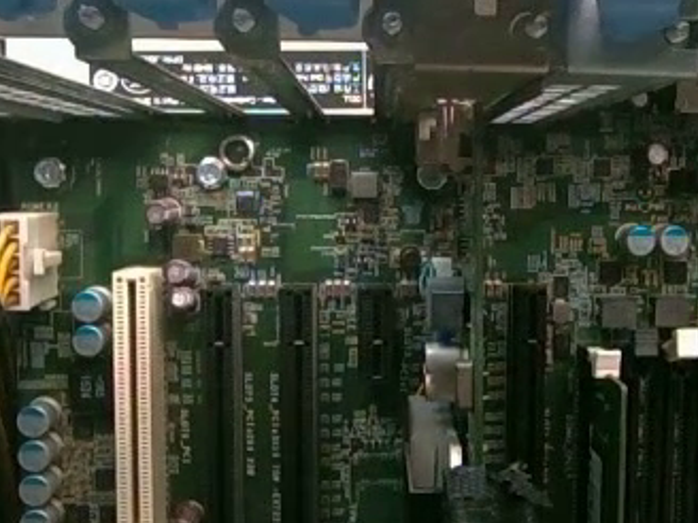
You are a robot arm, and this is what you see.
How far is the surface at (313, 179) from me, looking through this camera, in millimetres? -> The surface at (313, 179) sits about 227 millimetres away.
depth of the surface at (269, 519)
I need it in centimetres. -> It's about 23.4 centimetres away.
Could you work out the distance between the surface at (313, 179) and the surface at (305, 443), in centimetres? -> Roughly 7.1 centimetres.
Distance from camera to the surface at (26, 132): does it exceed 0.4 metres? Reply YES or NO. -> NO
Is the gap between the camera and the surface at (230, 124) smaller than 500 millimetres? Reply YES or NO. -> YES
